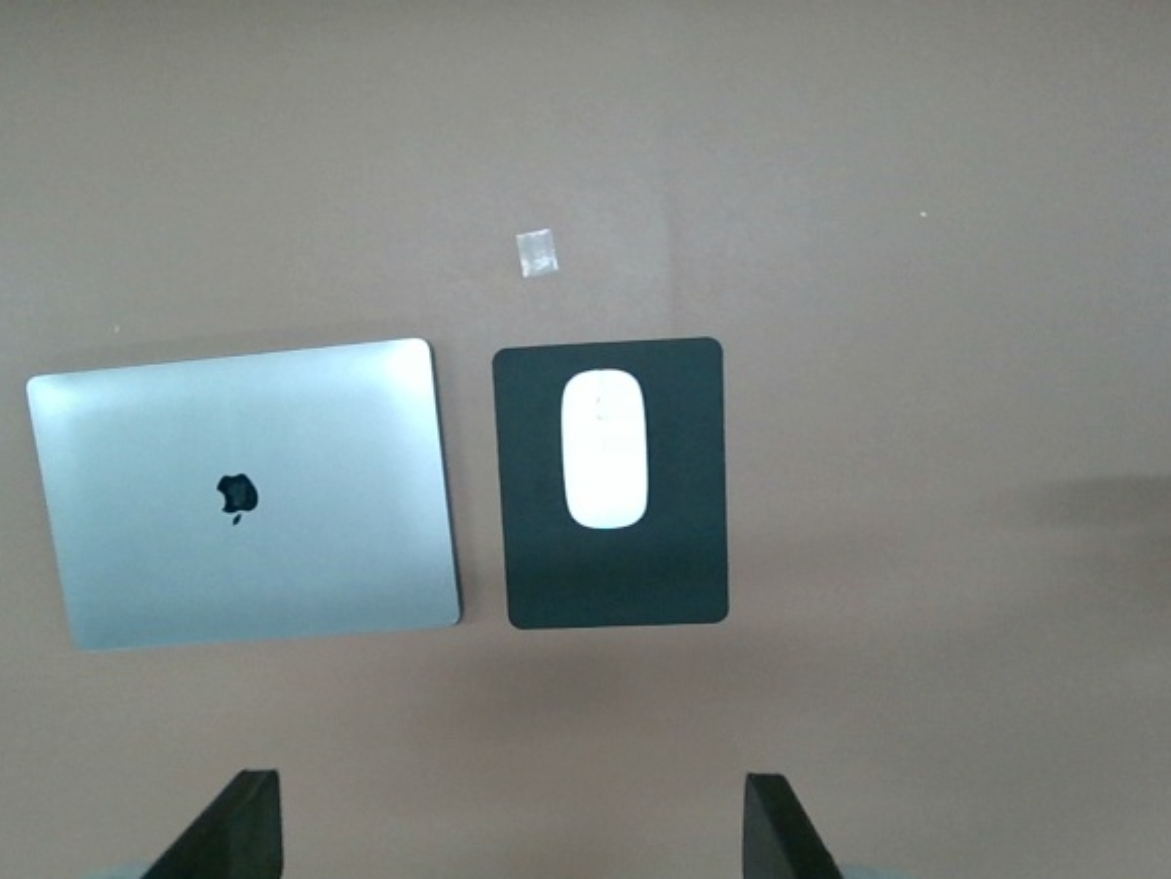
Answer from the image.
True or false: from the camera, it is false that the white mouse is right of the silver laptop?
False
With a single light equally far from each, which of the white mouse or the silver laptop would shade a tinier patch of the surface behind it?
The white mouse
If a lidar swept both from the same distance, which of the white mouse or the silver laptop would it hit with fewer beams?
The white mouse
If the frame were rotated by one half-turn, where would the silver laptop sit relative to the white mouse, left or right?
Right
